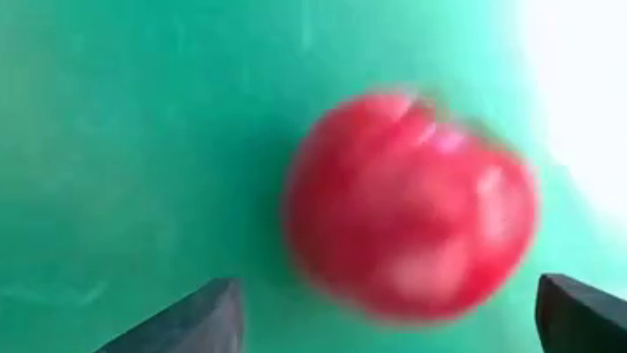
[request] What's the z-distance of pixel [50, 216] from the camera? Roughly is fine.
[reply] 6 in
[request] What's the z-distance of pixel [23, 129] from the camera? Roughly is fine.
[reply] 6 in
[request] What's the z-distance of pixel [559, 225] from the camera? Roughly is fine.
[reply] 10 in
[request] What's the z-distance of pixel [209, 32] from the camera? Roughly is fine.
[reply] 7 in
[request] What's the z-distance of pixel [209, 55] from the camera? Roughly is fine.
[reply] 7 in
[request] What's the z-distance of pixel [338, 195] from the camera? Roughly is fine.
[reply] 6 in
